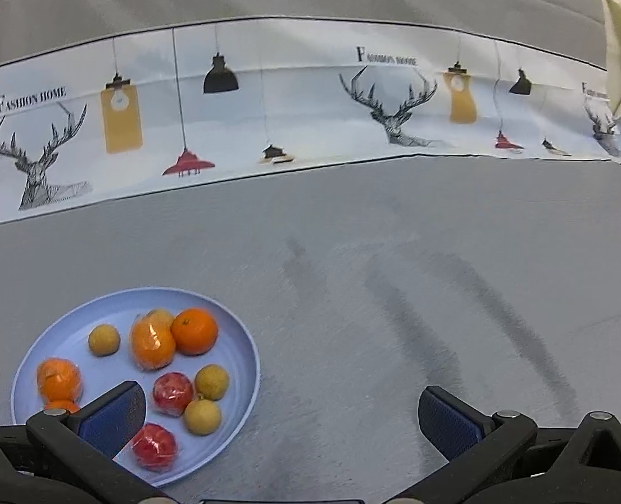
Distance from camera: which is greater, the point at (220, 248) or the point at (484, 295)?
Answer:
point at (220, 248)
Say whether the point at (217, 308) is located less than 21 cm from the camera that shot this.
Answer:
no
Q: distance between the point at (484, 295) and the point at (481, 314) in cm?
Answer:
3.0
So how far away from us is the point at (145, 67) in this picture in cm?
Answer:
59.7
